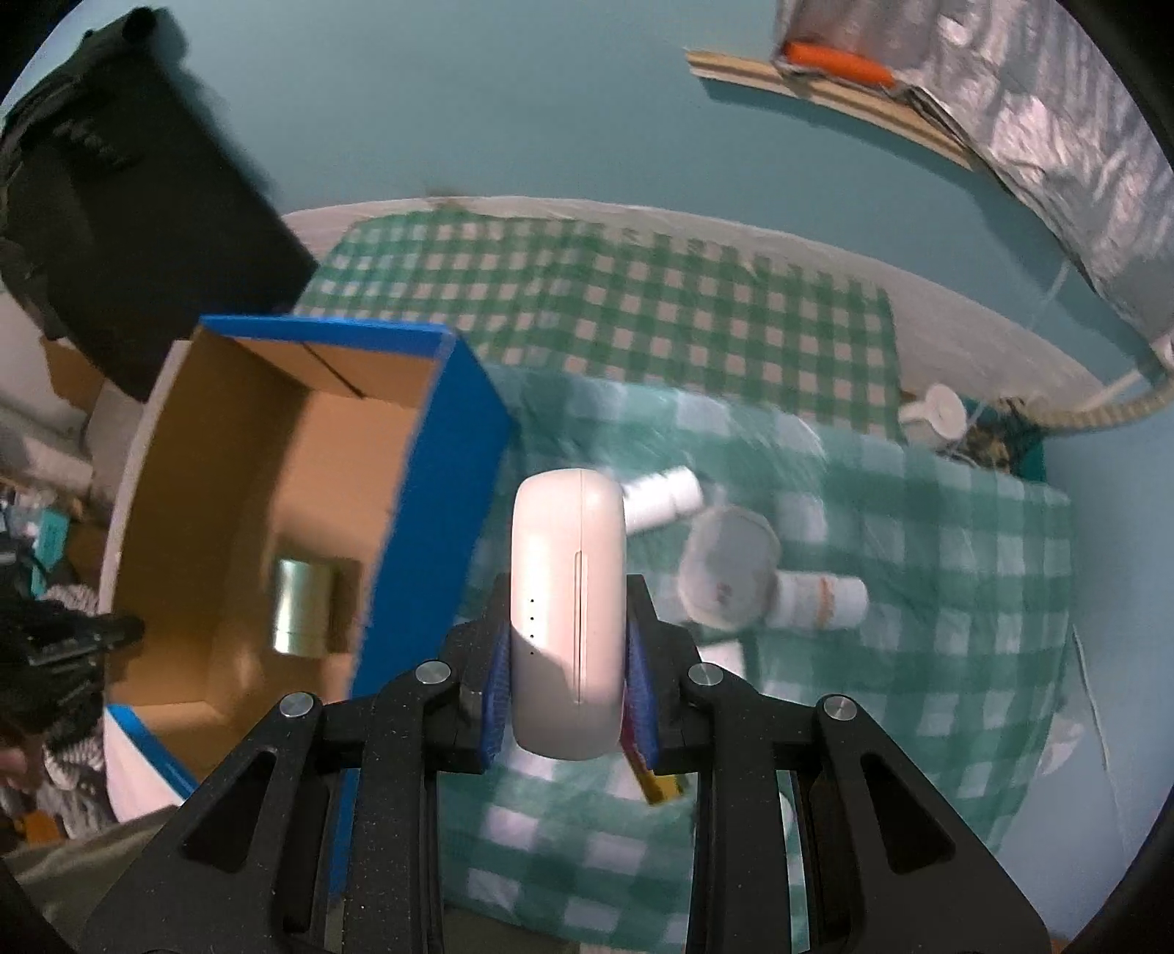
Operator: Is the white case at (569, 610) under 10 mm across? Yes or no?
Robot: No.
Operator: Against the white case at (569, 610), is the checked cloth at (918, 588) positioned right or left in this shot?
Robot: Right.
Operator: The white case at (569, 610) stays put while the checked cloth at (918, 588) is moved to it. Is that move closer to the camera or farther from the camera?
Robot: Closer.
